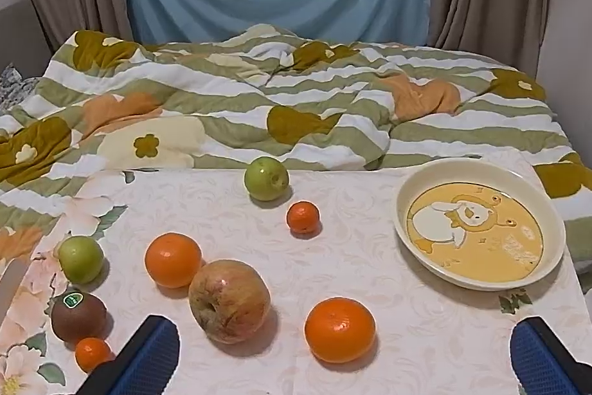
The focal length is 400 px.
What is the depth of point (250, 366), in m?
0.322
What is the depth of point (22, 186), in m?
0.788
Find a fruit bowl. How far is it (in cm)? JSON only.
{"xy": [475, 221], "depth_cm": 44.4}
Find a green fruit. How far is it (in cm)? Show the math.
Position in the image: (264, 175)
Edges: (266, 156), (266, 201)
Apparent size = 201 − 156 = 45 px
Actual size ≈ 5.3 cm
Distance = focal length × actual size ÷ apparent size = 400 × 5.3 ÷ 45 = 47.1 cm
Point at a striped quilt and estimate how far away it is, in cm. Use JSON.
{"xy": [110, 105], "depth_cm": 92.7}
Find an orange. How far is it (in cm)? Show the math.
Position in the image: (339, 326)
Edges: (304, 330), (375, 330)
Apparent size = 375 − 304 = 71 px
Actual size ≈ 5.8 cm
Distance = focal length × actual size ÷ apparent size = 400 × 5.8 ÷ 71 = 32.7 cm
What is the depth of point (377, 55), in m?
1.232
